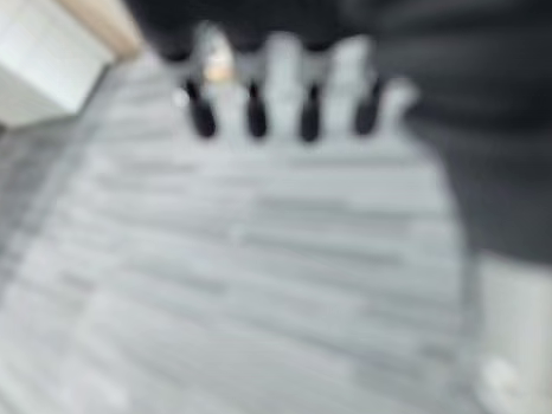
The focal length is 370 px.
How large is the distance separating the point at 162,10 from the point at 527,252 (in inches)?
4.00

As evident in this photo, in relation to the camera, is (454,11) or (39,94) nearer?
(454,11)

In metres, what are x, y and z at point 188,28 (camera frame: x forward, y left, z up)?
(0.103, 0.022, 0.045)

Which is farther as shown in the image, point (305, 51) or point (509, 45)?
point (305, 51)

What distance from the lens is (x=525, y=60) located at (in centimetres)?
5.8

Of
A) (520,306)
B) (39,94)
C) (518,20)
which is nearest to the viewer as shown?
(518,20)

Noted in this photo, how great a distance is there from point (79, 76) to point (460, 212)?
1741mm

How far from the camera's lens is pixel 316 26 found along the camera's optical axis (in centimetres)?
10.0

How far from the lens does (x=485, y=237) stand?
0.274 feet

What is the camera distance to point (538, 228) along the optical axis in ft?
0.25

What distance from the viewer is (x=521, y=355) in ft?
0.34

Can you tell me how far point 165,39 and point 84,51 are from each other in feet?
5.62

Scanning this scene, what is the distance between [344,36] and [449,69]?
48mm

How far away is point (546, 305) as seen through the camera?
86 mm

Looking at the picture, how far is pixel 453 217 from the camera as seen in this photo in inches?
19.65

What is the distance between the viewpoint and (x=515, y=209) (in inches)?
2.91

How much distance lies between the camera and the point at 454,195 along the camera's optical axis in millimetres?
85

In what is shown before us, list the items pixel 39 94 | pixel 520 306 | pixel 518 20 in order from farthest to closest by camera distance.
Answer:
pixel 39 94, pixel 520 306, pixel 518 20

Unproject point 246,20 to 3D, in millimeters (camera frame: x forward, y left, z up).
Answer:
(99, 7, 46)

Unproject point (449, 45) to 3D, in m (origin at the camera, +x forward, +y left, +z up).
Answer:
(0.064, -0.029, 0.026)

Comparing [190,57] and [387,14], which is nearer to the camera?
[387,14]
